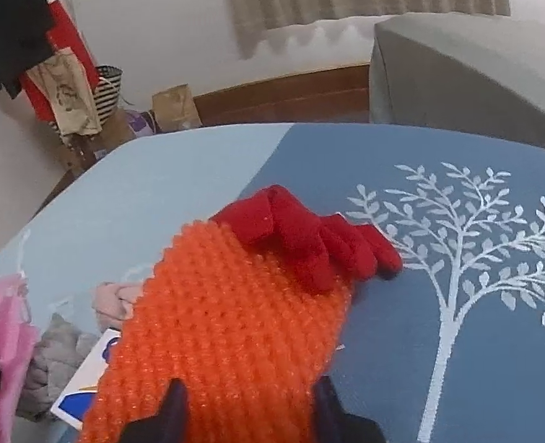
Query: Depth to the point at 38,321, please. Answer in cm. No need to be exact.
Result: About 24 centimetres.
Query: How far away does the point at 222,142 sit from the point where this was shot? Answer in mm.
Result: It's roughly 400 millimetres from the lens.
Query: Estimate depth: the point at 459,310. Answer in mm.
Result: I'd say 173 millimetres.
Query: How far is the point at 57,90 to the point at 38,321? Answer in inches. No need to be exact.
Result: approx 48 inches
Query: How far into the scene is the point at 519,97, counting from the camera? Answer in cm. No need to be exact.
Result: It's about 60 centimetres away.
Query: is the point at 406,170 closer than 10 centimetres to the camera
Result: No
